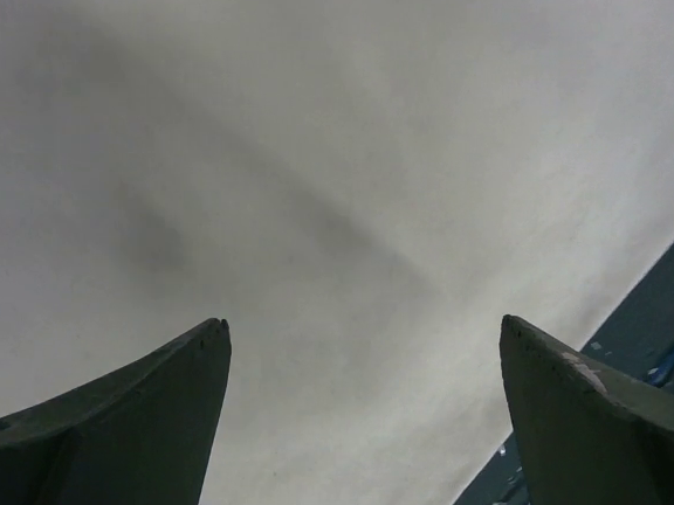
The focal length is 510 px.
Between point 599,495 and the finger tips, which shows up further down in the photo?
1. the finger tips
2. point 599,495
2. point 599,495
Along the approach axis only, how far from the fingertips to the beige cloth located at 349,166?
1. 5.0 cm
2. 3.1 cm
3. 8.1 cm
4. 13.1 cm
1. 5.0 cm
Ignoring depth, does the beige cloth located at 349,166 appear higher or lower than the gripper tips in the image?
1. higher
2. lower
1. higher
